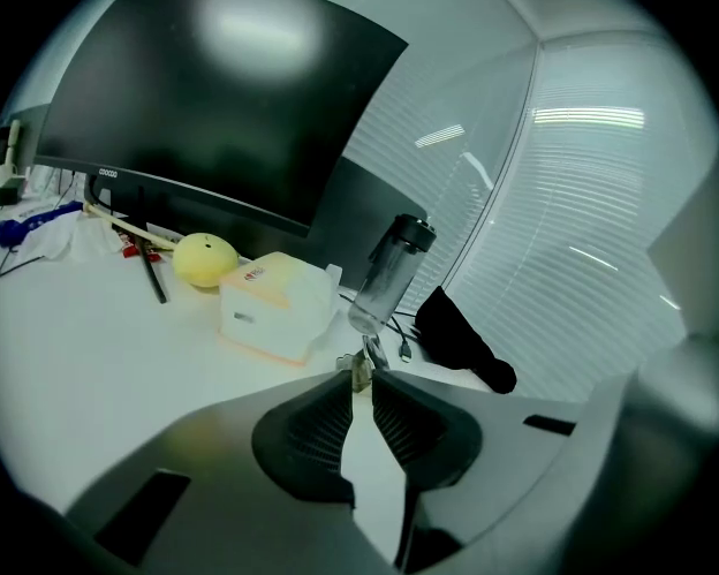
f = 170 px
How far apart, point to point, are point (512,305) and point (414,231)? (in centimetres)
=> My estimate is 36.8 centimetres.
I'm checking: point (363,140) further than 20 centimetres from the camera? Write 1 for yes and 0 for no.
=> 1
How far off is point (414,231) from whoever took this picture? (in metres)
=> That's 0.230 metres.
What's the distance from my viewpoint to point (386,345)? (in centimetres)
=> 28.4 centimetres from the camera.
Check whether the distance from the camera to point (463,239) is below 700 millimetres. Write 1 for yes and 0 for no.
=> 1
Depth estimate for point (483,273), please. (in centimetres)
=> It's about 46.2 centimetres away.
